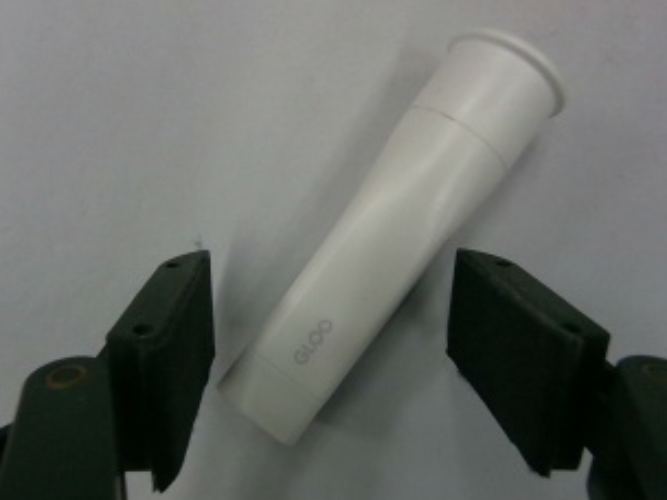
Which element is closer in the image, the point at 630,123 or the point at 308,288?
the point at 308,288

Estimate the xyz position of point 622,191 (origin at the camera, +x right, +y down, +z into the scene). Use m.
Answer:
(0.065, -0.013, 0.113)

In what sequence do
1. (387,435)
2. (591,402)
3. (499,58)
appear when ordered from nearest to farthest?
1. (591,402)
2. (499,58)
3. (387,435)

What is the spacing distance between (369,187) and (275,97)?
3.7 centimetres

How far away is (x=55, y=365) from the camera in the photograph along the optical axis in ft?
0.20

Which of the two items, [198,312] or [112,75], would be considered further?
[112,75]

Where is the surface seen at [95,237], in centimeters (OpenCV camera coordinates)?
(-5.9, -0.3, 11.3)

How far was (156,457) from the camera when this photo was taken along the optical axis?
6.6 cm

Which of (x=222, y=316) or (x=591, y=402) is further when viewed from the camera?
(x=222, y=316)

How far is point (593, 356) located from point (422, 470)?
6.0 centimetres

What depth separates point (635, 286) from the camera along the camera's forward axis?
11.3cm

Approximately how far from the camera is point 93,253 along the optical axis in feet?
0.37

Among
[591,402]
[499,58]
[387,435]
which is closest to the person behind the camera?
[591,402]

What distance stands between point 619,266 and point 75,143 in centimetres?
13.2

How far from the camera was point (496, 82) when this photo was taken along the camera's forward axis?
8.9cm

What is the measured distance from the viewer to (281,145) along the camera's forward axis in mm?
113

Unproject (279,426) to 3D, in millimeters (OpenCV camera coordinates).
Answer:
(-11, 35, 92)

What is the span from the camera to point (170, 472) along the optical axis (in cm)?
6.8

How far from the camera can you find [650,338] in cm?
11.3

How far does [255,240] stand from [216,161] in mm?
21

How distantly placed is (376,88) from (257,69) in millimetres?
29

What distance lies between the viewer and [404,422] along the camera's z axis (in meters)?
0.11

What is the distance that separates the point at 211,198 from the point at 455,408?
76mm
